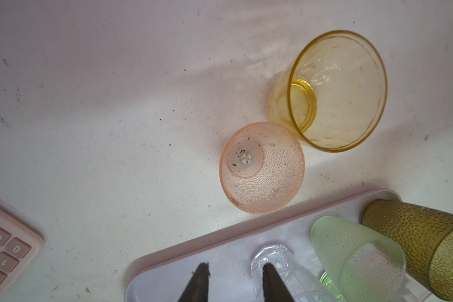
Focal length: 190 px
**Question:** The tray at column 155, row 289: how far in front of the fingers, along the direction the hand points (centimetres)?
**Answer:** In the gripper's forward direction, the gap from the tips to the tray measures 8.9 cm.

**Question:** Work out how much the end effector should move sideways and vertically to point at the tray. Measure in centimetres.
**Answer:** The sideways and vertical offset from the gripper's axis to the tray is 9.9 cm left and 14.7 cm down.

